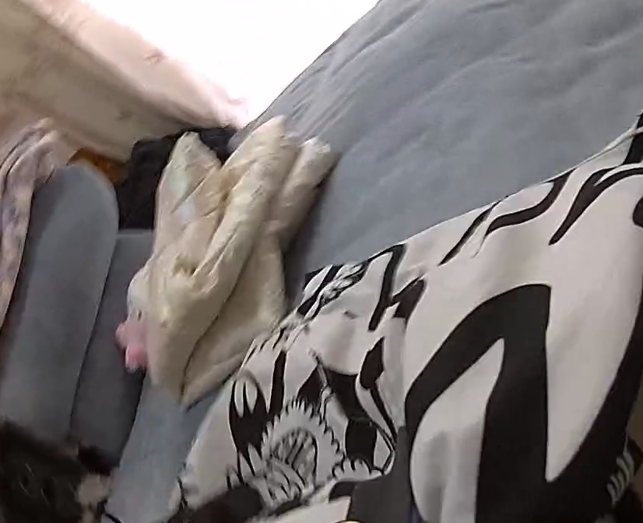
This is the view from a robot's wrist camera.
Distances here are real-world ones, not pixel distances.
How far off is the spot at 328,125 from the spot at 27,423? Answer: 800 millimeters.
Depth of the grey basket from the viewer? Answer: No grey basket in this image.
